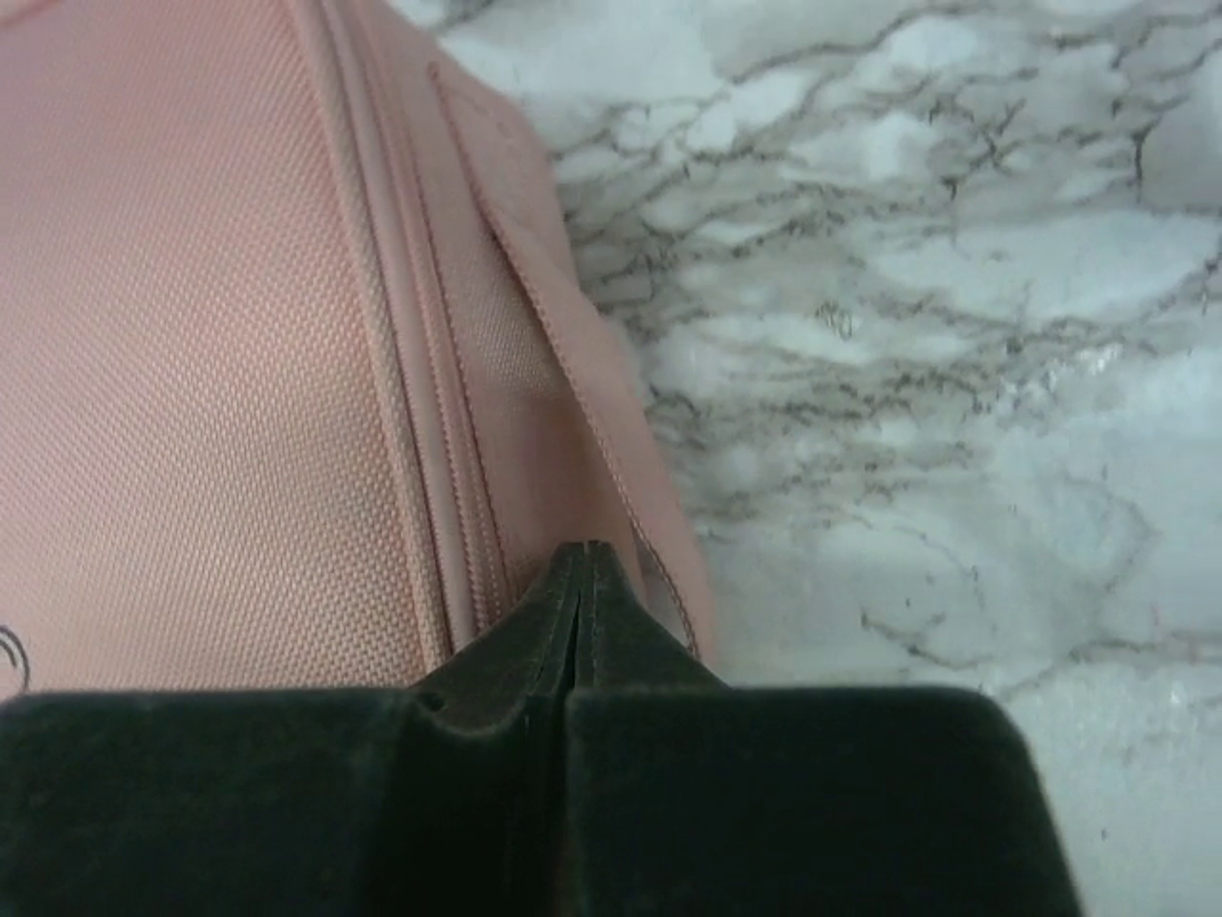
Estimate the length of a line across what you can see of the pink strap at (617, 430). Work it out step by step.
True size ≈ 14.3 cm
Edge pixels: (464, 83), (711, 640)
Apparent size = sqrt((711 - 464)^2 + (640 - 83)^2) = 609 px
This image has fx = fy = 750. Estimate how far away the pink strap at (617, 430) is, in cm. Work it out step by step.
Depth = focal length * true size / apparent size = 750 * 14.3 / 609 = 17.6 cm
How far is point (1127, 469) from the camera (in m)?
0.178
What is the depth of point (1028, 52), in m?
0.180
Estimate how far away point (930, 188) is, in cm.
18.8
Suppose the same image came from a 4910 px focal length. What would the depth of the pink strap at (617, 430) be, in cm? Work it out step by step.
Depth = focal length * true size / apparent size = 4910 * 14.3 / 609 = 115.3 cm
